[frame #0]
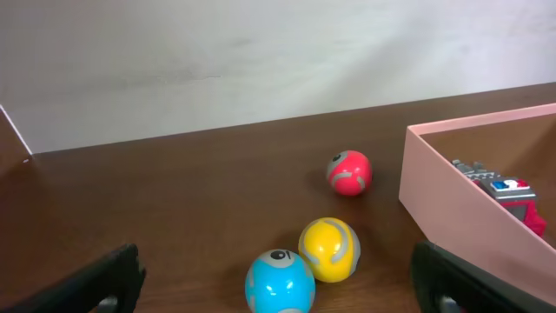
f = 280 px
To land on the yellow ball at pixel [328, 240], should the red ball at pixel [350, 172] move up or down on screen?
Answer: Down.
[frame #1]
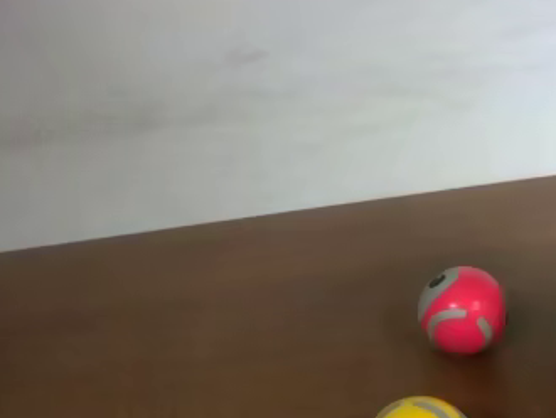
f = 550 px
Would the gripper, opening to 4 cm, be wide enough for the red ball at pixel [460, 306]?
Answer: No.
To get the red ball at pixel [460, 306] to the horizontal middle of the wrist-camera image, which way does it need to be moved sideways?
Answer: Left.
